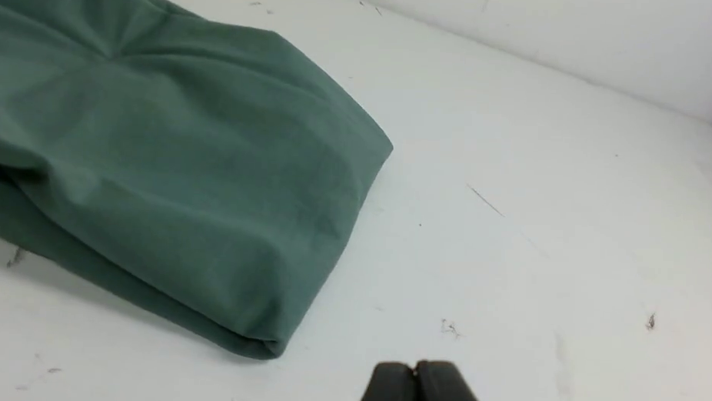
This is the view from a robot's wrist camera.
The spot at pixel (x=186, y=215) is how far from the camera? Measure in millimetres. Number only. 324
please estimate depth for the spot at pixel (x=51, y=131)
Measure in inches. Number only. 14.0
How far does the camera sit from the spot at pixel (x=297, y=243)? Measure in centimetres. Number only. 34.9
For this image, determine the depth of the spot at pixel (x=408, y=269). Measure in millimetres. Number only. 409
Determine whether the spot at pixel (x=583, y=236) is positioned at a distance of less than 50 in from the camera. yes
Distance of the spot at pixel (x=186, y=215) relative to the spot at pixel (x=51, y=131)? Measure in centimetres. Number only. 8.8
